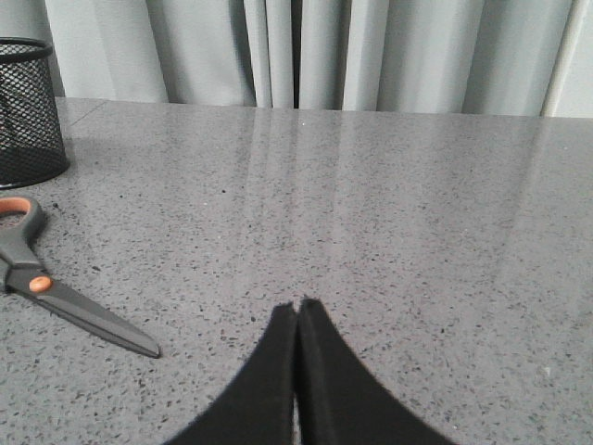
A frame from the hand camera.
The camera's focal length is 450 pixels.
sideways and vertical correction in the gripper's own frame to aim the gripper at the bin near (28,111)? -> It's 19.8 centimetres left and 2.2 centimetres up in the gripper's frame.
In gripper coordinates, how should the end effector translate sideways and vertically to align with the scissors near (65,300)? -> It's 11.6 centimetres left and 5.0 centimetres down.
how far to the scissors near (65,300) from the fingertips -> Around 16.2 centimetres, I'd say.
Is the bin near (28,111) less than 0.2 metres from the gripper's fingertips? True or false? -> False.
